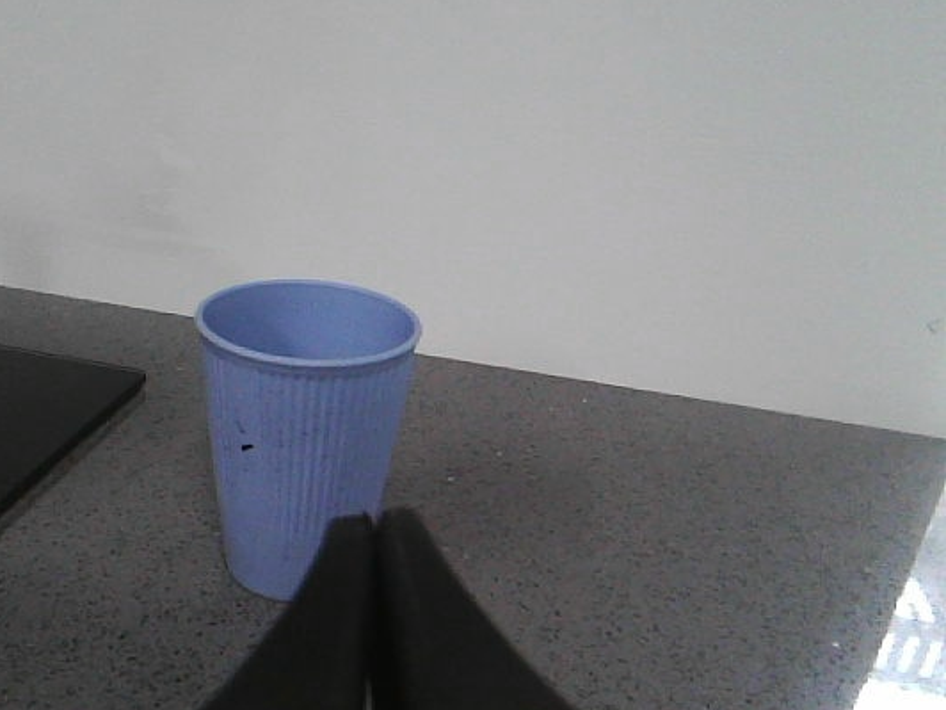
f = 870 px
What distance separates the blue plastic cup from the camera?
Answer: The blue plastic cup is at a depth of 28.1 cm.
